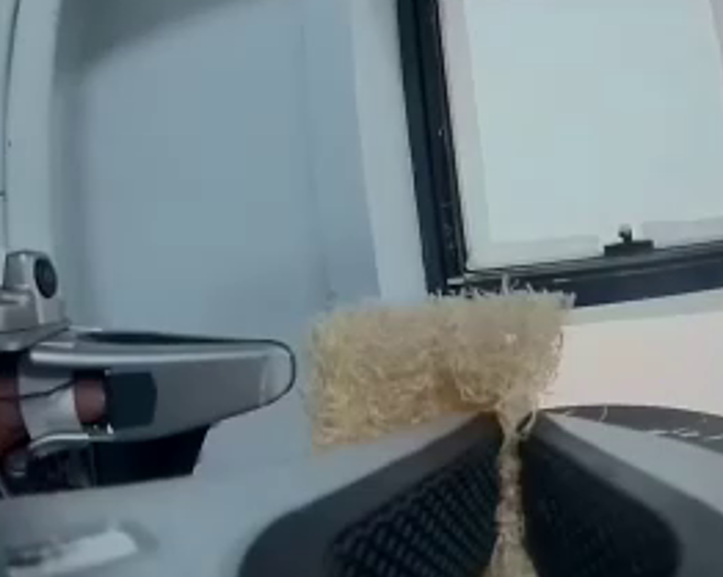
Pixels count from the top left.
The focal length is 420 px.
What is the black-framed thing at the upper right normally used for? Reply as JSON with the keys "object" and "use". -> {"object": "window", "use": "letting in light and air"}
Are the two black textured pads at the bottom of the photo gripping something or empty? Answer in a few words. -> Gripping something
Tell me the distance from the viewpoint to the sponge @ (431, 357). [centimeters] A rough figure will do. Say it as you would aloud. -> eleven centimetres
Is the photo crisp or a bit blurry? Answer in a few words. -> A bit blurry
